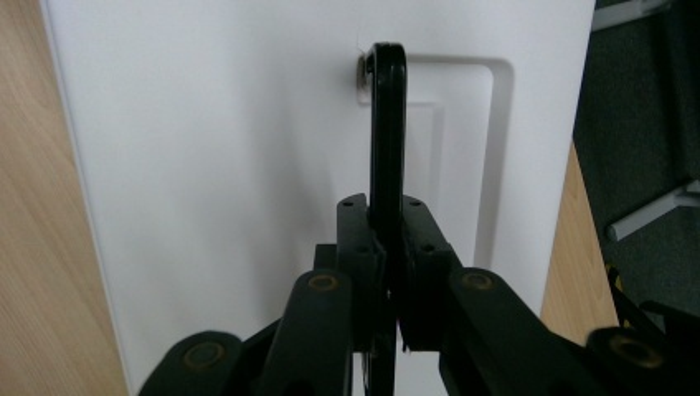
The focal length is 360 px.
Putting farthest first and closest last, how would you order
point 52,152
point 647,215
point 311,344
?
1. point 647,215
2. point 52,152
3. point 311,344

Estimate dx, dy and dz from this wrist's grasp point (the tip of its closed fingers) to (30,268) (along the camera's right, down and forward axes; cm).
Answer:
(-24.8, 4.6, 15.5)

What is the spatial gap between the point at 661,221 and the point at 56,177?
1940mm

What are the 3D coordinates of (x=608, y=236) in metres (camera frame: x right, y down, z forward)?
(1.008, 0.153, 1.386)

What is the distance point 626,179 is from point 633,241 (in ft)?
0.869

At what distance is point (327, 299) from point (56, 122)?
300 millimetres

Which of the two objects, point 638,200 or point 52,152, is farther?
point 638,200

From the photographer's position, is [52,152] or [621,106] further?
[621,106]

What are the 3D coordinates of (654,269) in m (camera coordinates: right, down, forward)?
(1.283, 0.304, 1.497)

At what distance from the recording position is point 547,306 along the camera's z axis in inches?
17.26

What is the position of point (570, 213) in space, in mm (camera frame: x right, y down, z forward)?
(267, 19, 432)

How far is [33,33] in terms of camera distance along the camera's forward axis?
0.836 ft

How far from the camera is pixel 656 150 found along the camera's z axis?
1422 mm

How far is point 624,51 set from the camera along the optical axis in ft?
4.316

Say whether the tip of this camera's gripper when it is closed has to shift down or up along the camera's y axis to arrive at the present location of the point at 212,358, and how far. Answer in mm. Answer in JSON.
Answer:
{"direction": "down", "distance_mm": 18}

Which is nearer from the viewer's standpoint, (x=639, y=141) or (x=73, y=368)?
(x=73, y=368)

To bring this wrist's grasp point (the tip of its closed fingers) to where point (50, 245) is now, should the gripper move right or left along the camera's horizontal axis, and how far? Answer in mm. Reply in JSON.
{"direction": "left", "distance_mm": 235}

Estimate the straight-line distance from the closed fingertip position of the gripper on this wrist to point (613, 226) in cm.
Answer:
161.0

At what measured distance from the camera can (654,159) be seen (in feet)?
4.668

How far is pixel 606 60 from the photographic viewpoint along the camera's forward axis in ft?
4.237

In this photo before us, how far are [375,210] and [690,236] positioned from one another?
2076mm

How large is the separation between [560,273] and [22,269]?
1.750 ft

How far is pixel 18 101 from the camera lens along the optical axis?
256 millimetres

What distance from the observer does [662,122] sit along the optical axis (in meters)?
1.418

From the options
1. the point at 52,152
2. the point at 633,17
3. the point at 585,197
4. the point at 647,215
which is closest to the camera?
the point at 52,152

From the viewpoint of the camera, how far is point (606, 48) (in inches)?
50.61

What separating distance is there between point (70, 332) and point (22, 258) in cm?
6.7
